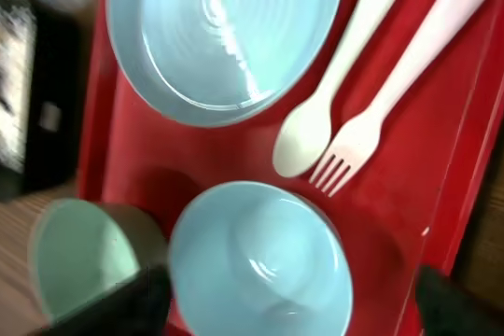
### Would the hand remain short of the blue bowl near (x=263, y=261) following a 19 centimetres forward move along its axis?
Nope

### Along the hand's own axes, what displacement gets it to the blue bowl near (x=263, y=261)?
It's 22 millimetres left, 85 millimetres down and 103 millimetres forward.

